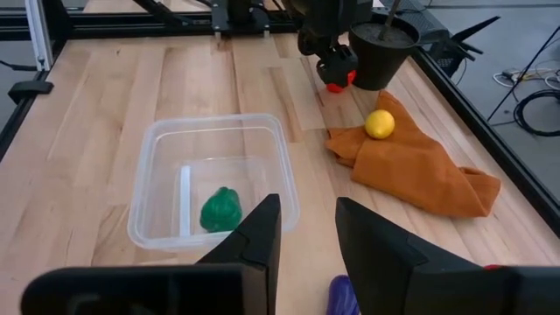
Tell me the distance between the lemon seen at 380,122 and the green pepper seen at 220,215. 0.275 meters.
I'm wondering whether the lemon is less wide than 0.1 meters. Yes.
The green pepper or the orange cloth, farther from camera? The orange cloth.
